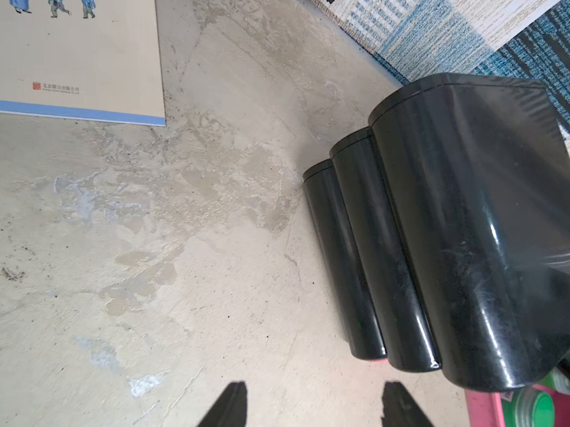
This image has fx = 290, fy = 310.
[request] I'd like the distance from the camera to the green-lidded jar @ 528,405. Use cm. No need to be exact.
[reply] 21 centimeters.
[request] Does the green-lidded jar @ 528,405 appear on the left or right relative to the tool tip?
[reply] Right.
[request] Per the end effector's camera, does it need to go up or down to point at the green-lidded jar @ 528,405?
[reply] Down.
